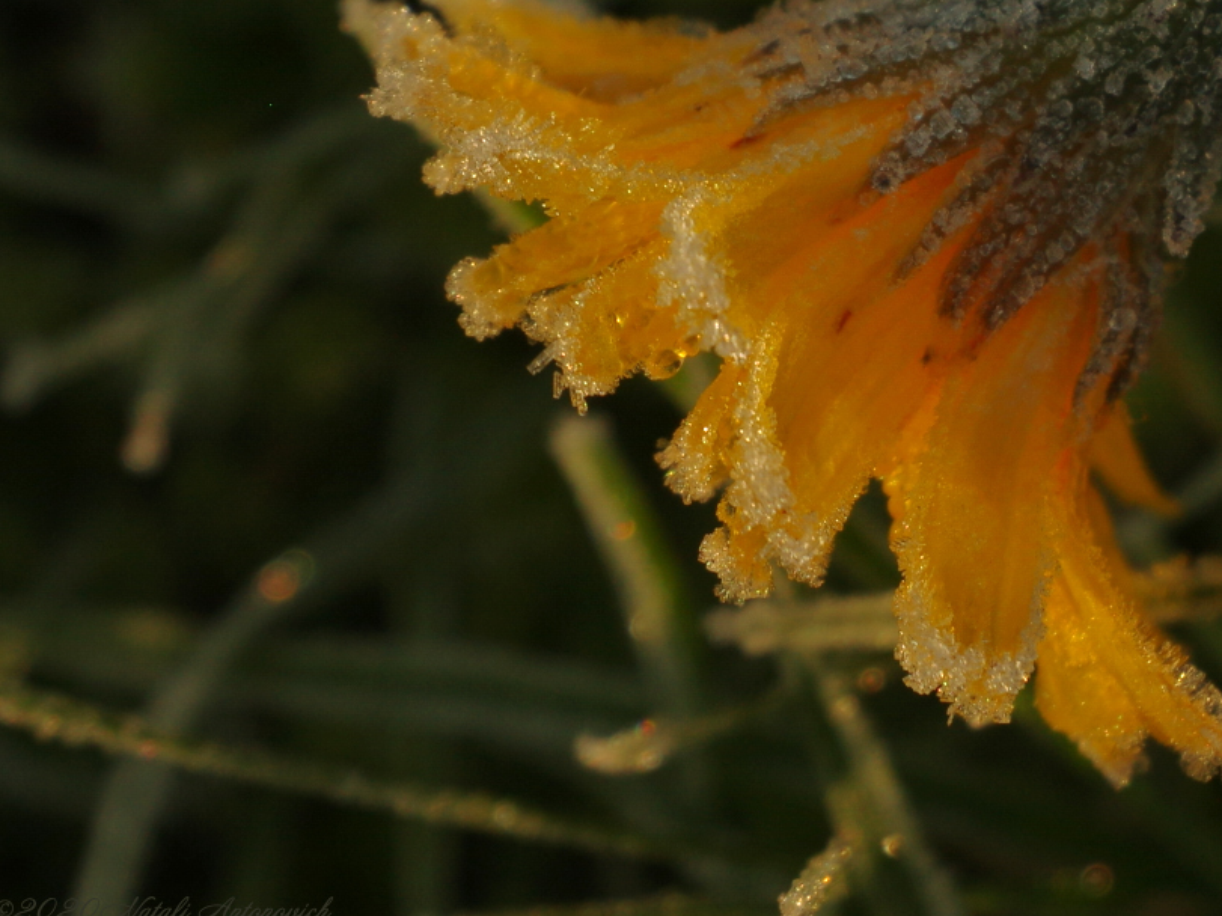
Query: The orange flower seen at (817, 344) to the orange petal seen at (992, 508), how far in m?
Result: 0.006 m
